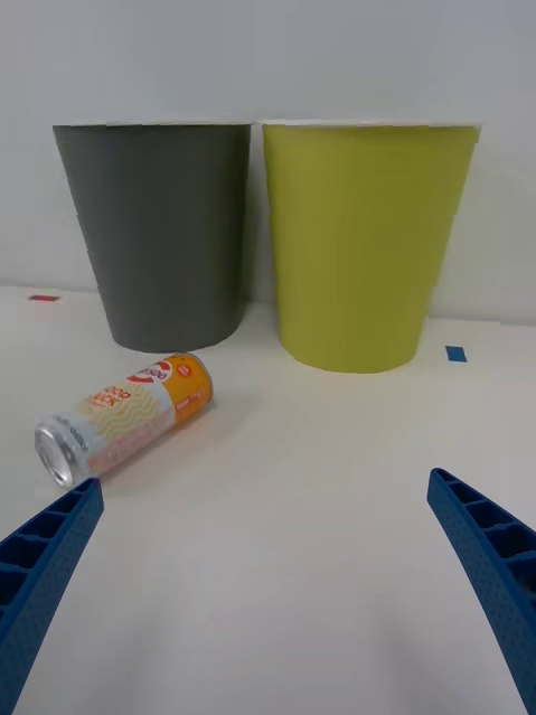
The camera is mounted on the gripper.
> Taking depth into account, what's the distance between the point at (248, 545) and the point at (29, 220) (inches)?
My estimate is 23.4 inches.
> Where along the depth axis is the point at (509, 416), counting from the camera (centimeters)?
The camera is 38.9 centimeters from the point at (509, 416).
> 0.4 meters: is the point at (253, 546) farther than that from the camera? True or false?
False
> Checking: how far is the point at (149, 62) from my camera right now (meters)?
It's 0.503 meters away.
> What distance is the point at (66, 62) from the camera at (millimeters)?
Its depth is about 522 millimeters.
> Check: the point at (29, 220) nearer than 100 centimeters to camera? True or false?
True
